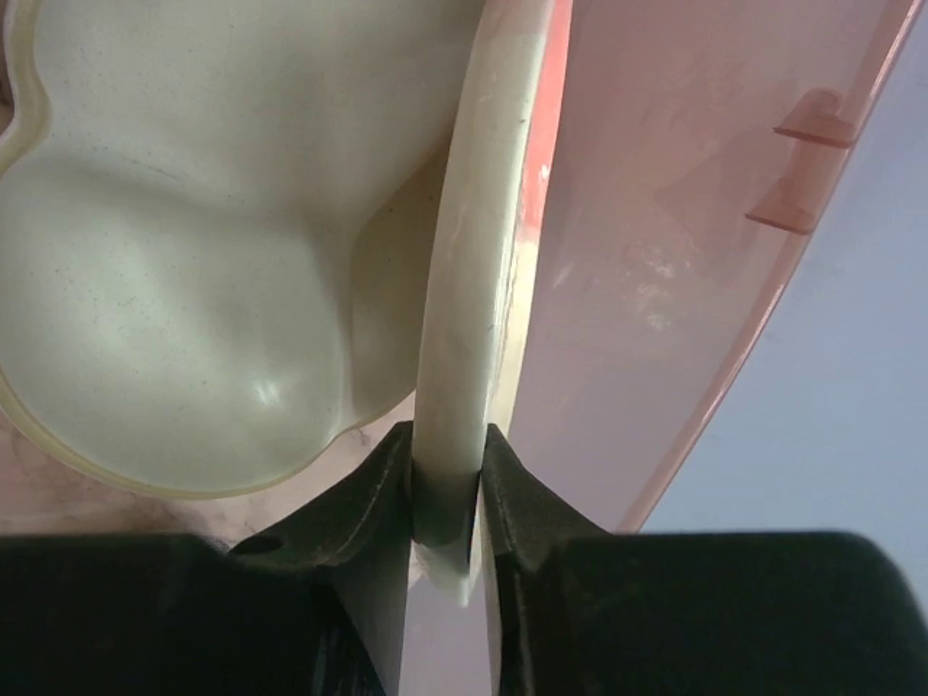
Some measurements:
the bin near (682, 261) L-R distance from jaws - 110 millimeters right
depth to the bin near (682, 261) - 272 millimeters
